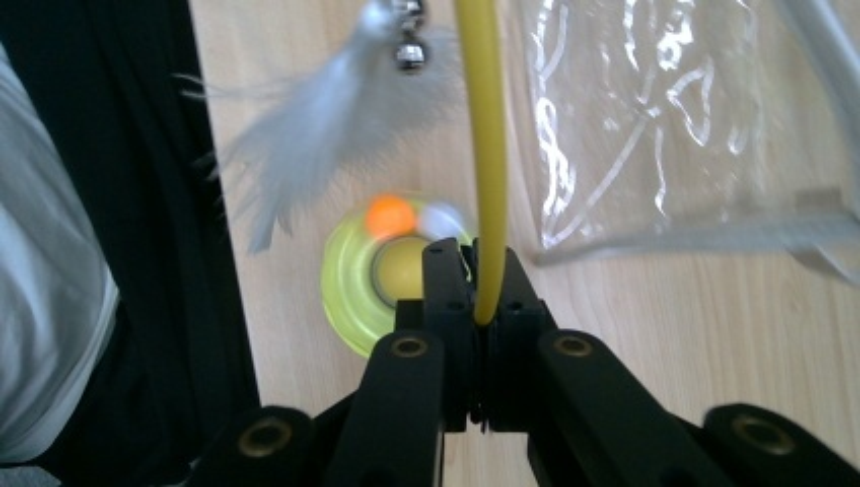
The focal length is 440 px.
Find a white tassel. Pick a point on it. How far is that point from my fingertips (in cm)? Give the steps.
Where the fingertips would meet: pixel (464, 269), depth ≈ 11.2 cm
White tassel: pixel (360, 106), depth ≈ 30.2 cm
Forward = object depth − fingertip depth = 30.2 − 11.2 = 19.0 cm
Right of the fingertips ≈ -5.6 cm
Down from the fingertips ≈ -10.0 cm
Distance = √(forward² + right² + down²) = √(19.0² + (-5.6)² + (-10.0)²) = 22.2 cm
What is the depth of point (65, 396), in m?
0.326
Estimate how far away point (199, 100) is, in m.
0.366
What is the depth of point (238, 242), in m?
0.292
